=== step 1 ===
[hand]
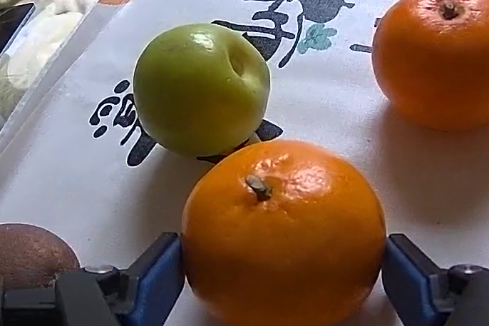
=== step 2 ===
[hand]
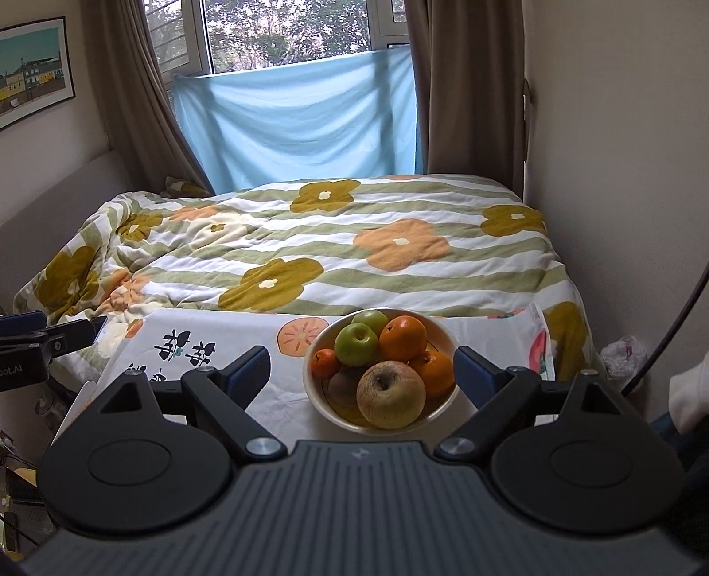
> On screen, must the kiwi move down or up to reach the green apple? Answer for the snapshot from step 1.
up
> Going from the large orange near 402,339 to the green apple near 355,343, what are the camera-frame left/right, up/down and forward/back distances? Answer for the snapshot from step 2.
left: 2.1 inches / down: 0.2 inches / forward: 0.2 inches
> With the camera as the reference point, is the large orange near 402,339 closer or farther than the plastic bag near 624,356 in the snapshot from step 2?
closer
